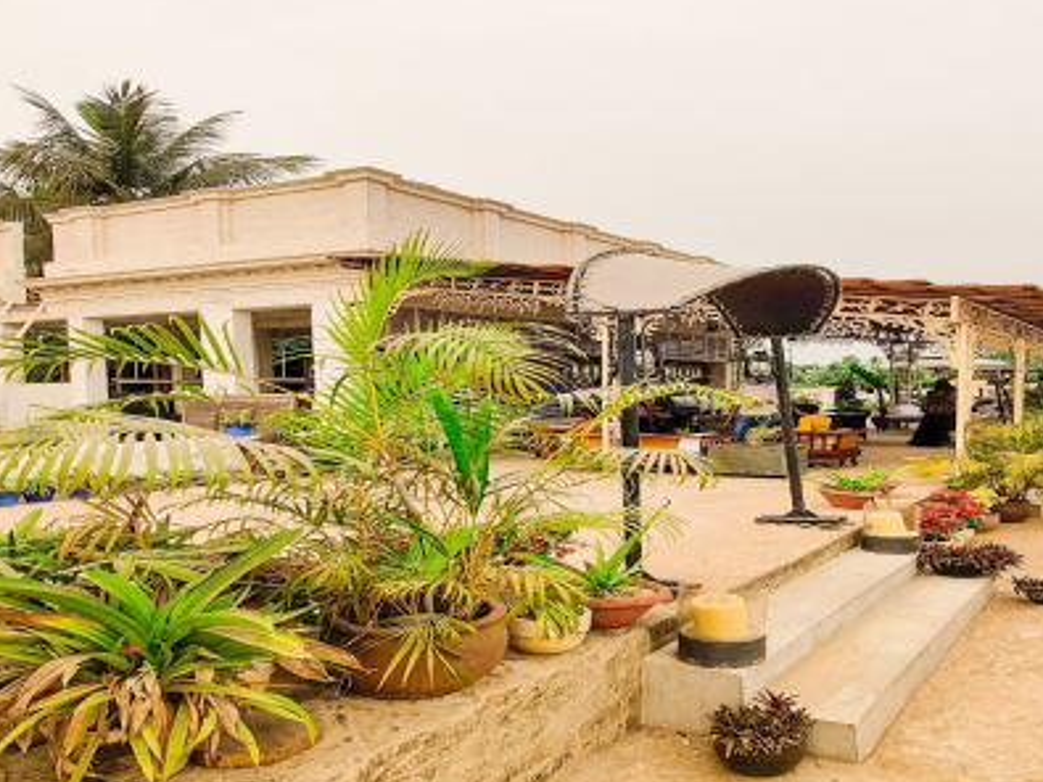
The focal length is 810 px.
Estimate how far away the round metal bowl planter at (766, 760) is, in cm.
321.9
